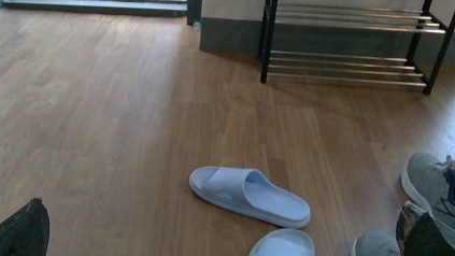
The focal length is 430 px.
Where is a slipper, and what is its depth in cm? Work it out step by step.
Pixel: (241, 190)
Edges: (191, 174), (308, 210)
Size in the image = sqrt((308 - 191)^2 + (210 - 174)^2) = 122 px
Actual size: about 22.5 cm
Distance from the camera = focal length * actual size / size in the image = 430 * 22.5 / 122 = 79.3 cm
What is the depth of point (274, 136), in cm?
100.6
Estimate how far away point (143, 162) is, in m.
0.927
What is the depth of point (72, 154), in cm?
95.4
